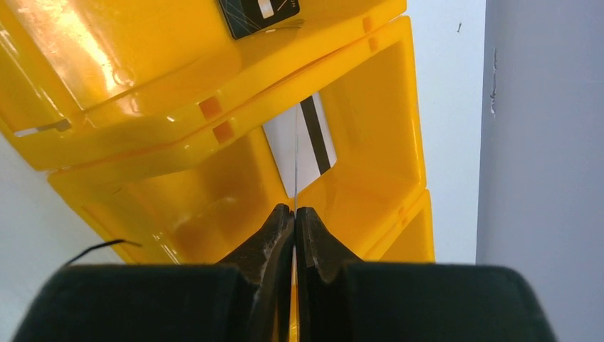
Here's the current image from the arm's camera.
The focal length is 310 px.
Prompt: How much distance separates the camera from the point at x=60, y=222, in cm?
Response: 15.1 centimetres.

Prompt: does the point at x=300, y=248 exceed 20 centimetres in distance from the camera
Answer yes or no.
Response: No.

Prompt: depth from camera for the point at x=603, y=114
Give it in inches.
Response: 15.2 inches.

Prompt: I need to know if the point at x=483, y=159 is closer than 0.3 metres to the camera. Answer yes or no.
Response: No.

